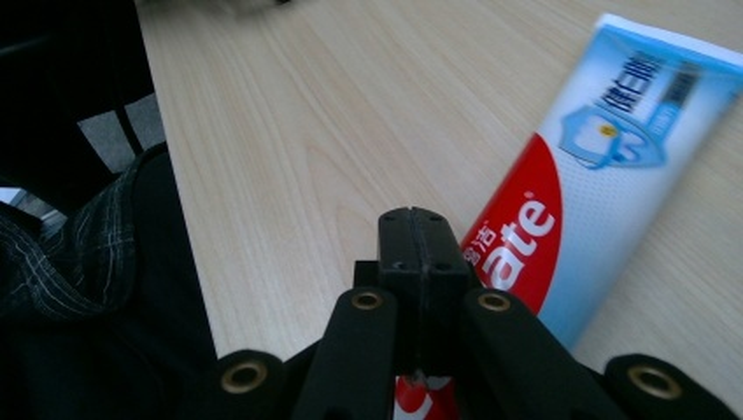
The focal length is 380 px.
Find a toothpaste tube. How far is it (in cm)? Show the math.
Location: (643, 93)
Edge pixels: (541, 126), (661, 204)
Size in pixels = sqrt((661 - 541)^2 + (204 - 126)^2) = 143 px
Actual size ≈ 4.6 cm
Distance from the camera = focal length * actual size / size in pixels = 380 * 4.6 / 143 = 12.2 cm
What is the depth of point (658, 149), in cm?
12.5
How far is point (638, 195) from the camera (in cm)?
12.2
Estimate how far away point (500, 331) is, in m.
0.062
